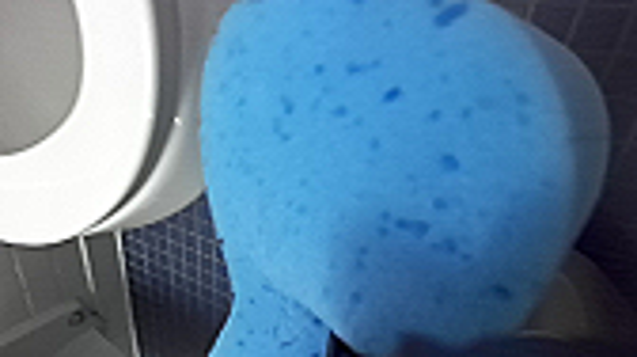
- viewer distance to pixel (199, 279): 90.5 centimetres
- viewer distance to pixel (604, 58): 40.3 centimetres
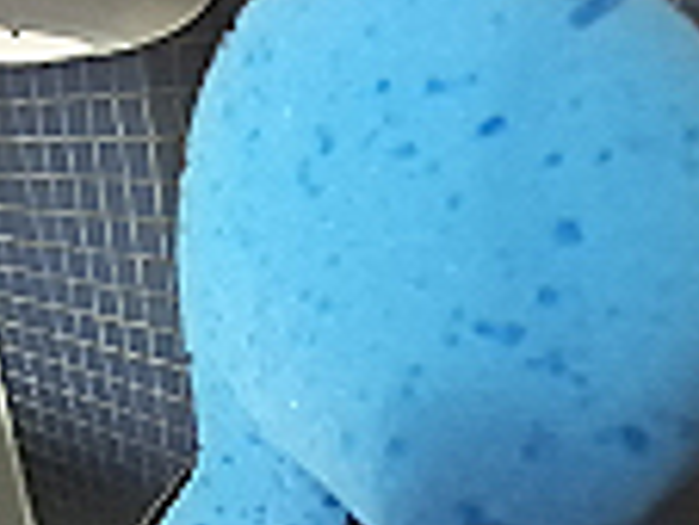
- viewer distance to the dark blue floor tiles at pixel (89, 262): 75.3 centimetres
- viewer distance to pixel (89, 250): 74.6 centimetres
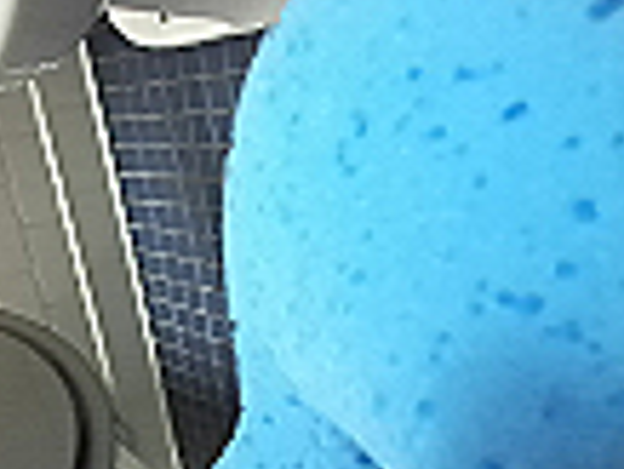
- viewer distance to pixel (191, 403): 108.4 centimetres
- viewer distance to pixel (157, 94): 85.8 centimetres
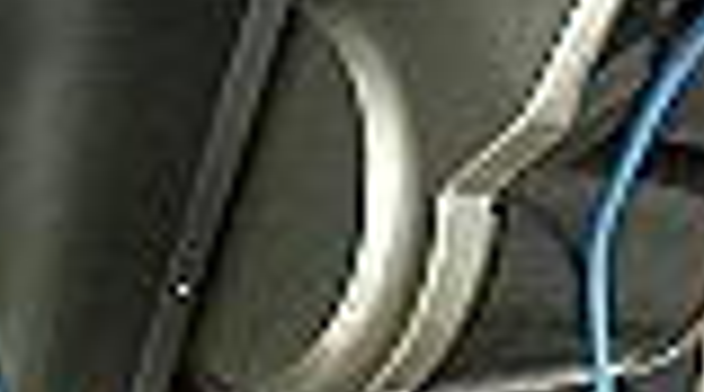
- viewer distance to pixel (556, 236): 19.7 centimetres
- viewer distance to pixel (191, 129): 19.6 centimetres
